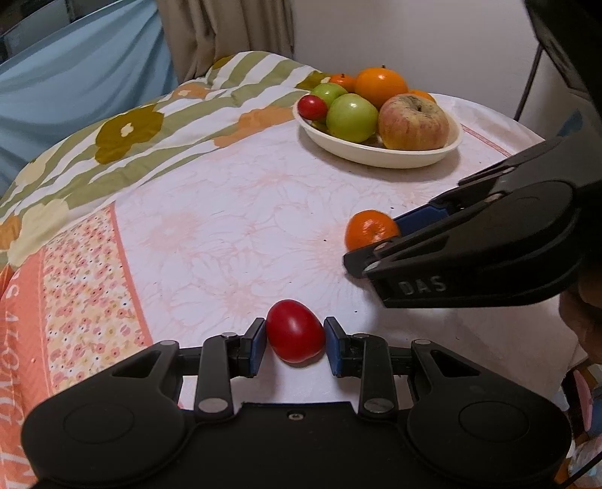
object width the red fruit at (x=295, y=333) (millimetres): 28
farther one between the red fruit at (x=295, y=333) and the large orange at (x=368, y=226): large orange
